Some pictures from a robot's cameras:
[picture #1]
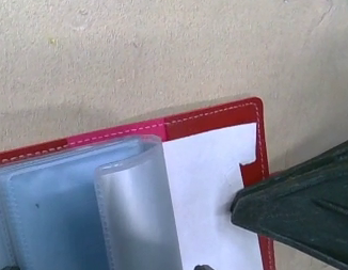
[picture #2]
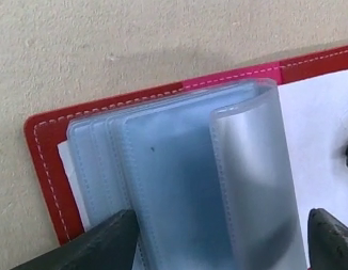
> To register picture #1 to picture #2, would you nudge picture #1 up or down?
up
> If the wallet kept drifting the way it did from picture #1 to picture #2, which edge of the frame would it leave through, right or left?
right
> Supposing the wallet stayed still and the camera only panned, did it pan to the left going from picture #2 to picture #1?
no
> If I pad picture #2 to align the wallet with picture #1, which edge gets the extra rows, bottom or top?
top
